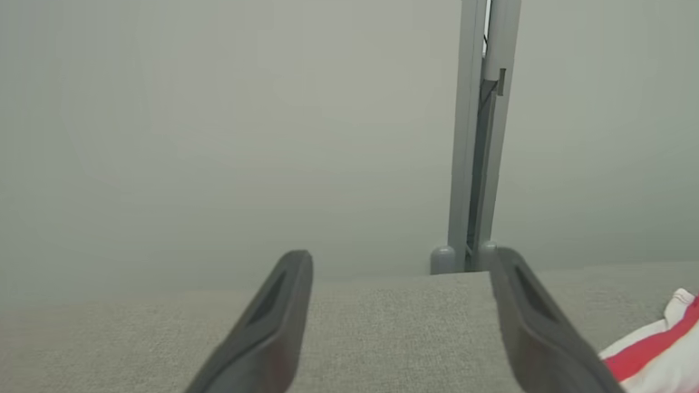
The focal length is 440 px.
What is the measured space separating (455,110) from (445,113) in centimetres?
1.4

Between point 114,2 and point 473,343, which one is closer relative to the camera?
point 473,343

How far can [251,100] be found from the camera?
0.60 meters

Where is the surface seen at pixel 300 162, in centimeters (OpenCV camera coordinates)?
(-6.4, -4.6, 63.3)

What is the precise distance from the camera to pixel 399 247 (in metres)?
0.69

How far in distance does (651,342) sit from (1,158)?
2.515 feet

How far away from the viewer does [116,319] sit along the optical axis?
37.6 centimetres

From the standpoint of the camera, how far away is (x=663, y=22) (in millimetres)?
541

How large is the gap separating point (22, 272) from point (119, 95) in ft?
1.09

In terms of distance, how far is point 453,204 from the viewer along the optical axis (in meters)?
0.66

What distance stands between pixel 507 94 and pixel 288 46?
0.29 m

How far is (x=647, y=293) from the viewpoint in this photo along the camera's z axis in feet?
1.11

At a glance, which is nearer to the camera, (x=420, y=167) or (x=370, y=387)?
(x=370, y=387)

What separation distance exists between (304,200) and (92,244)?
0.32 m

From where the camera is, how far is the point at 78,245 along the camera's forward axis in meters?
0.69

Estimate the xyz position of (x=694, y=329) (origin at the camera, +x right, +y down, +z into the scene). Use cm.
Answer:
(21.0, 8.0, 23.8)

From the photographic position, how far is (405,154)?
624 mm

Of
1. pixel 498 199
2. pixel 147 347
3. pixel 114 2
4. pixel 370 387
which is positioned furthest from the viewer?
pixel 498 199

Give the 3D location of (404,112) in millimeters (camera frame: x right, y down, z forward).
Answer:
(76, -112, 601)

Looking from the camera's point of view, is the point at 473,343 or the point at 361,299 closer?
the point at 473,343

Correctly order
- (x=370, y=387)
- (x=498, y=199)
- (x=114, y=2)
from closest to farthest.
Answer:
(x=370, y=387) < (x=114, y=2) < (x=498, y=199)

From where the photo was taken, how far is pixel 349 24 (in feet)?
1.84

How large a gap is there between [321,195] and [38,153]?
0.37m
